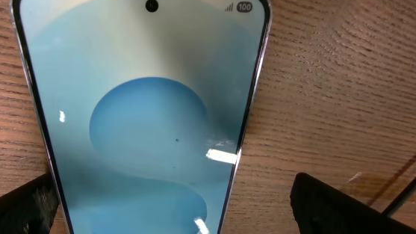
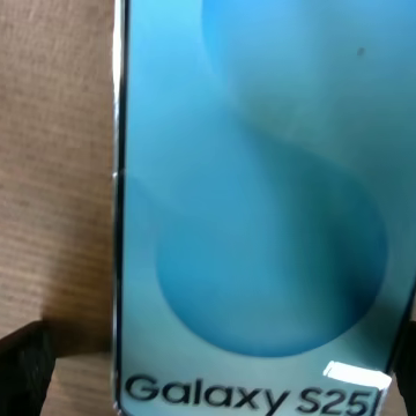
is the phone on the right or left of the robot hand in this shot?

right

